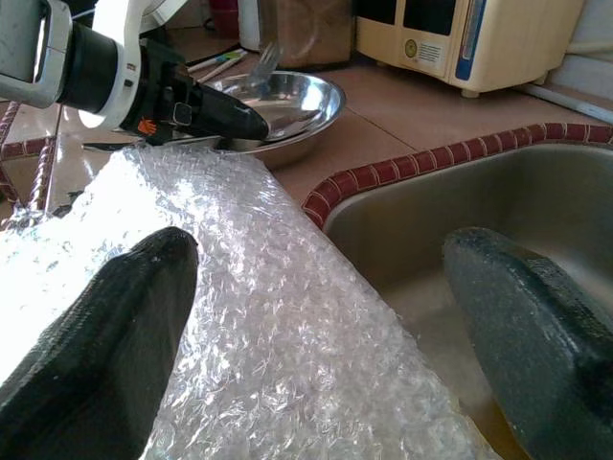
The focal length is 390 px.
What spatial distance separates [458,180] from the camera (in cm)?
34.3

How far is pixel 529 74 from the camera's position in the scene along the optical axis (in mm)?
401

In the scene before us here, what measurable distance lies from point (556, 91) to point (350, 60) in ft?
0.839

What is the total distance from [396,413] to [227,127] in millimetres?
222

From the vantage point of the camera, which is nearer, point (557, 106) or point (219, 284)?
point (219, 284)

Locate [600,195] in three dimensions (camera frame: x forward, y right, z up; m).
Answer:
(0.358, 0.278, 0.027)

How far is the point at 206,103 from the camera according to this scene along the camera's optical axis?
0.261 meters

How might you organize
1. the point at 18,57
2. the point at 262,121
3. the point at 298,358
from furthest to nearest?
the point at 262,121 > the point at 18,57 > the point at 298,358

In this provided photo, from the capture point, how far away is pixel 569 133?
1.192 feet

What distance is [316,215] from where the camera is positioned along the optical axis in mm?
265

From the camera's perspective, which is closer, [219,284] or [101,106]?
[219,284]

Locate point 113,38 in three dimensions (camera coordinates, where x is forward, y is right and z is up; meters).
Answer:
(0.227, -0.115, 0.111)

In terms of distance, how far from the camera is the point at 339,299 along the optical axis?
0.156 metres

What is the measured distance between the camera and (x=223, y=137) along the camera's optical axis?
282 millimetres

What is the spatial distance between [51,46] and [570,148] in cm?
42.0

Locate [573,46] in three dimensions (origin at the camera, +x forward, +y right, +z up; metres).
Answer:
(0.432, 0.304, 0.203)

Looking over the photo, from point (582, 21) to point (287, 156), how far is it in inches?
15.23

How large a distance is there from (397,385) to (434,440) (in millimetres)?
19

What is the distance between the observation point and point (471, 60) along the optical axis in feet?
1.227

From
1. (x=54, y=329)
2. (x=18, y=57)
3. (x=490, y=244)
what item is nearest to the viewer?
(x=54, y=329)

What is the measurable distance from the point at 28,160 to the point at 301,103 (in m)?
0.265

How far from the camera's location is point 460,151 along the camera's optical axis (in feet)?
1.106

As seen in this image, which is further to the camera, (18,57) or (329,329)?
(18,57)
